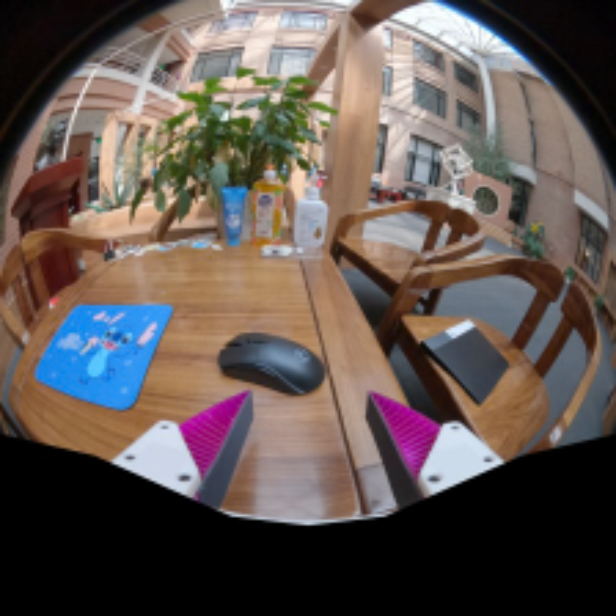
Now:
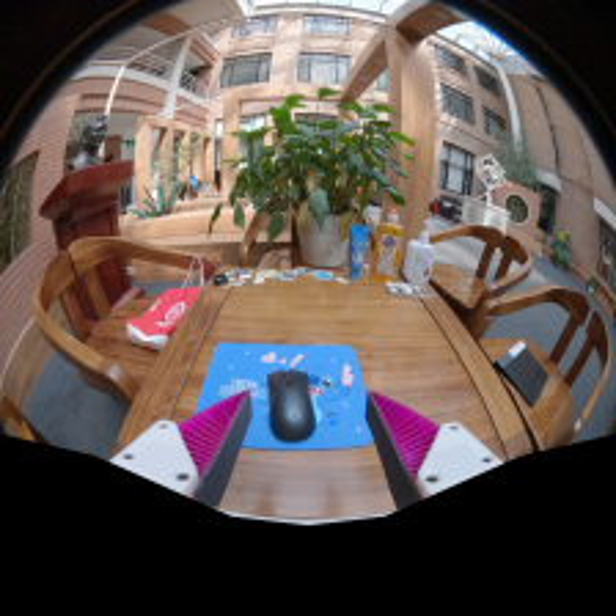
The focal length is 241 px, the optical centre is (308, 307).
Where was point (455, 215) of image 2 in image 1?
hidden
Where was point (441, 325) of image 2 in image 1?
[310, 287]
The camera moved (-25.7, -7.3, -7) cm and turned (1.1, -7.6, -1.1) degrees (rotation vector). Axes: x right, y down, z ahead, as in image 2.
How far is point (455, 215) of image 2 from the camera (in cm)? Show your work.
Same point in image 1: hidden, so can't triangulate
Depth by eye ~ 538.7 cm
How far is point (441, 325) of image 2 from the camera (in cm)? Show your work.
Same point in image 1: (310, 287)
Lens distortion: too large to triangulate
Depth by eye ~ 51.9 cm
